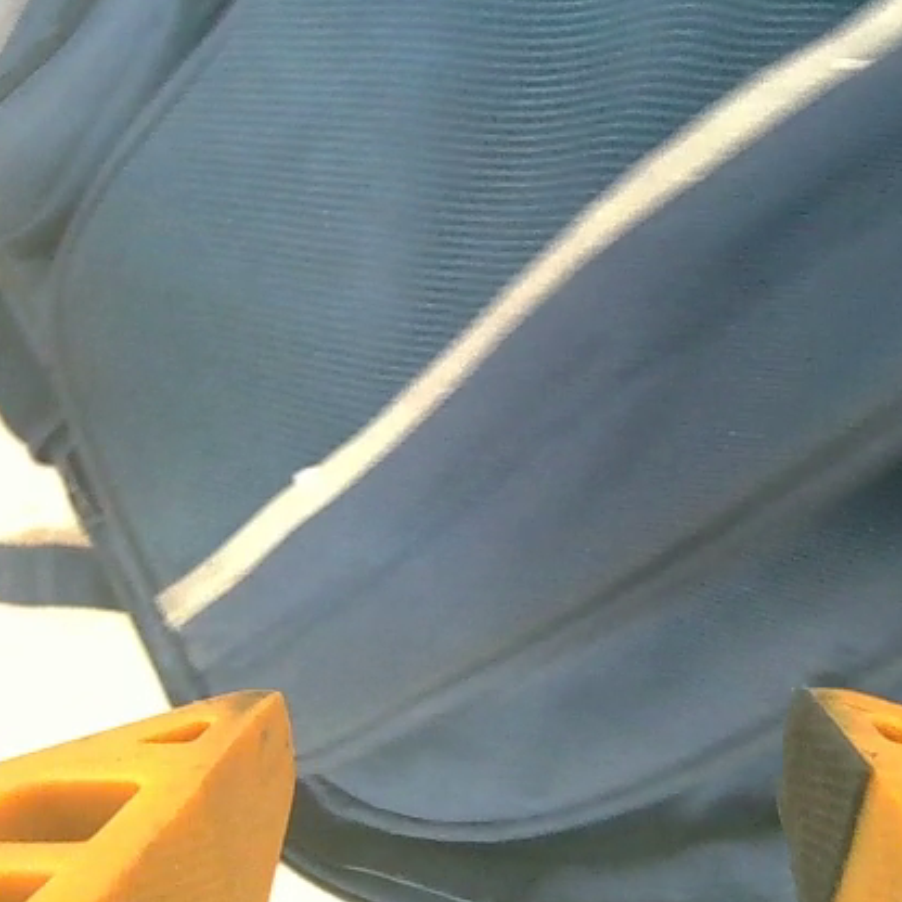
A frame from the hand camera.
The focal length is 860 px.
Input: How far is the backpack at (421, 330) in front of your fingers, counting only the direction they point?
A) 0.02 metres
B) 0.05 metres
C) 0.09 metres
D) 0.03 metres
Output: C
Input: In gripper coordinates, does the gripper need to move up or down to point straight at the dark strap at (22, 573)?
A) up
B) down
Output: B
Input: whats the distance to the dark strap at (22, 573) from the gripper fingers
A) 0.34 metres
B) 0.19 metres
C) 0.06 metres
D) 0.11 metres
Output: A
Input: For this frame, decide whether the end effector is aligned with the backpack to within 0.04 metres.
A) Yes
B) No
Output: A
